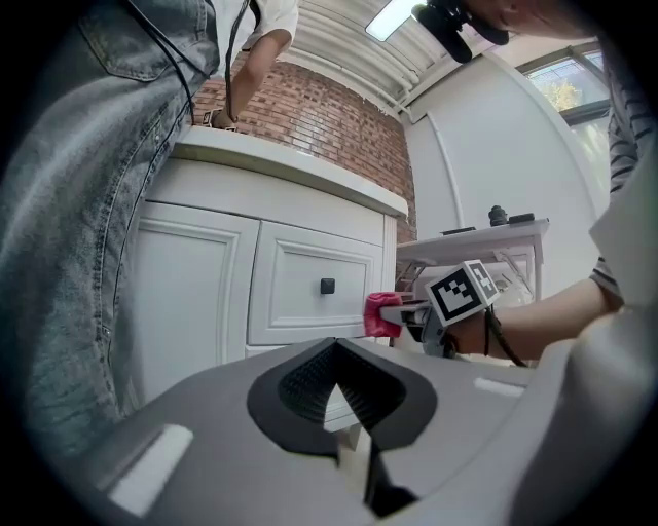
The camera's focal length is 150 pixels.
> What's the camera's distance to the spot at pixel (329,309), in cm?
31.0
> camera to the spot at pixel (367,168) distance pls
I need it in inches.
40.4
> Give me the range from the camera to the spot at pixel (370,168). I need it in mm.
1040
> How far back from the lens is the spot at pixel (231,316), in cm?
22.7
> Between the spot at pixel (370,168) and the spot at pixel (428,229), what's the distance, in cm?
66.8
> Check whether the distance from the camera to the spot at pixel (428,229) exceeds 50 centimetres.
Yes
